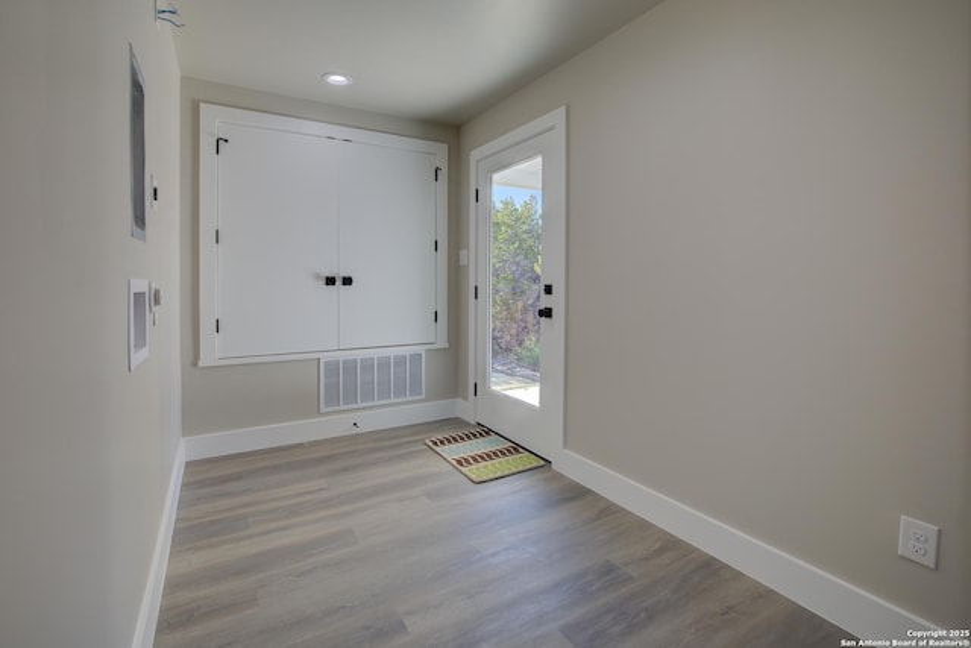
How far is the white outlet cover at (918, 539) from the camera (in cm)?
147.8
